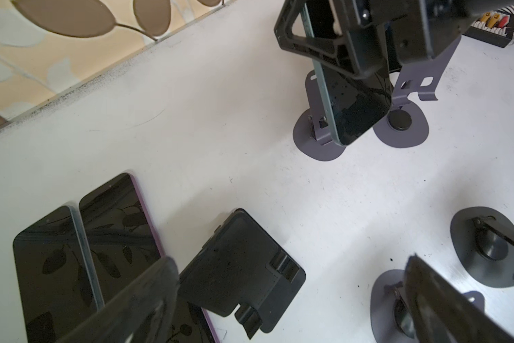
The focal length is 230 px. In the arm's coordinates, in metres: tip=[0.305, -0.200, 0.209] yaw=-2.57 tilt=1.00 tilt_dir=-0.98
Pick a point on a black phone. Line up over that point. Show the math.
Black phone: pixel (354, 105)
Where the gripper would land: (295, 275)
Offset right in the image ≈ 0.050 m
Offset up in the image ≈ 0.112 m
Image right, in the arm's axes = (cos(yaw), sin(yaw)) = (cos(-2.57), sin(-2.57)) = (-0.841, -0.541)
Image up, in the arm's axes = (-sin(yaw), cos(yaw)) = (0.541, -0.841)
Move = offset right × image right + offset up × image up = 0.050 × (-0.841, -0.541) + 0.112 × (0.541, -0.841) = (0.019, -0.121) m
Target = tip + move = (0.305, -0.200) + (0.019, -0.121) = (0.324, -0.321) m
Distance to move = √(0.019² + (-0.121)²) = 0.122 m
Lined up already (within 0.02 m)? 0.122 ≥ 0.02, so no
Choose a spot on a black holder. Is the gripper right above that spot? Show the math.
Black holder: pixel (245, 264)
Where the gripper would land: (295, 275)
Offset right in the image ≈ -0.042 m
Offset up in the image ≈ 0.007 m
Image right, in the arm's axes = (cos(yaw), sin(yaw)) = (cos(-2.57), sin(-2.57)) = (-0.841, -0.541)
Image up, in the arm's axes = (-sin(yaw), cos(yaw)) = (0.541, -0.841)
Move = offset right × image right + offset up × image up = -0.042 × (-0.841, -0.541) + 0.007 × (0.541, -0.841) = (0.039, 0.017) m
Target = tip + move = (0.305, -0.200) + (0.039, 0.017) = (0.344, -0.183) m
Distance to move = √(0.039² + 0.017²) = 0.043 m
Lined up (within 0.02 m)? 0.043 ≥ 0.02, so no
